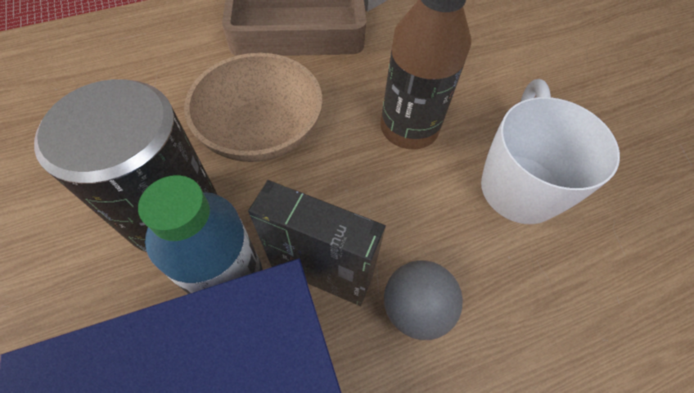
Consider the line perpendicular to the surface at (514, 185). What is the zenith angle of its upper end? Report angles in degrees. 86
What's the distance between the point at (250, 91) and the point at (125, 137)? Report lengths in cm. 17.1
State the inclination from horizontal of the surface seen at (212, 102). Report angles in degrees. 50
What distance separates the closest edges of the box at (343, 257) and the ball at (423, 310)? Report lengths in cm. 1.1
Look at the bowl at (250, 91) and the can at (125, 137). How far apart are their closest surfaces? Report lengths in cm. 1.3
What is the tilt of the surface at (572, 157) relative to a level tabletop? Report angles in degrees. 83
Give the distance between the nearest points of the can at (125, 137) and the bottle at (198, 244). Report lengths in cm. 1.0
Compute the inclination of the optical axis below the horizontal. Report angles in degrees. 60
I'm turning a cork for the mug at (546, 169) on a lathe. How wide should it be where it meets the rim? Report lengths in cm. 7.9
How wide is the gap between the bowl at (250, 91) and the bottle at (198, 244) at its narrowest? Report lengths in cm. 5.8
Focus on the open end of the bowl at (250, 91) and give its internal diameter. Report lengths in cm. 10.5
